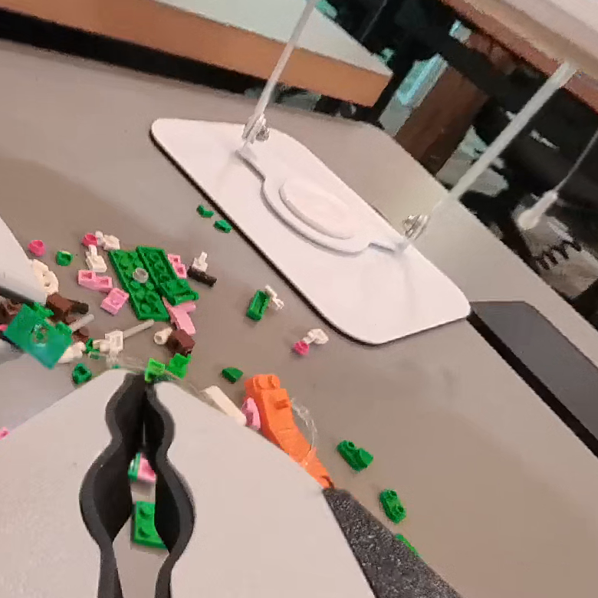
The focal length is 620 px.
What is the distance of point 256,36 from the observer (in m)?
0.585

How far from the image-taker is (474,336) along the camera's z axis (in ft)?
1.539

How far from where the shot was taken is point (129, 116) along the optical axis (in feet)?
1.483

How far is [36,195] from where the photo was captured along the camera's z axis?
31.7 cm

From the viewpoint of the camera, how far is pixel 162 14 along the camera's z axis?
51.4 cm
